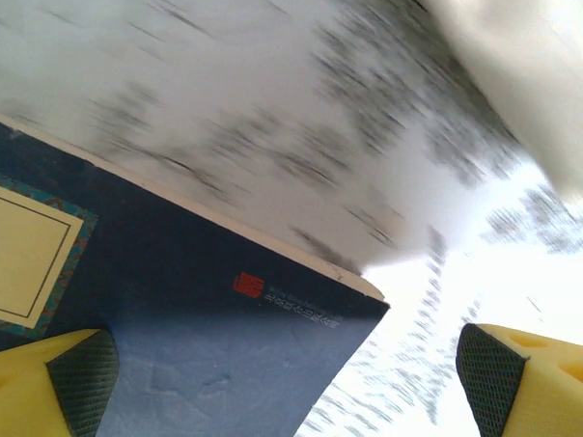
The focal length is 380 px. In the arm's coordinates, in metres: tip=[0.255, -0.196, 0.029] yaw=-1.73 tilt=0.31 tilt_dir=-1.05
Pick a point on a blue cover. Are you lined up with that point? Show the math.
Blue cover: pixel (234, 335)
Going straight down, the gripper lands at: (277, 326)
Error right in the picture ≈ -0.012 m
Error up in the picture ≈ -0.001 m
Picture right, in the arm's axes = (cos(yaw), sin(yaw)) = (cos(-1.73), sin(-1.73)) = (-0.159, -0.987)
Picture up, in the arm's axes = (-sin(yaw), cos(yaw)) = (0.987, -0.159)
Move = error right * picture right + error up * picture up = -0.012 * (-0.159, -0.987) + (-0.001) * (0.987, -0.159) = (0.001, 0.012) m
Goal = tip + move = (0.255, -0.196) + (0.001, 0.012) = (0.256, -0.184) m
Length of the move = sqrt(0.001^2 + 0.012^2) = 0.012 m
Lined up (within 0.02 m)? 0.012 < 0.02, so yes
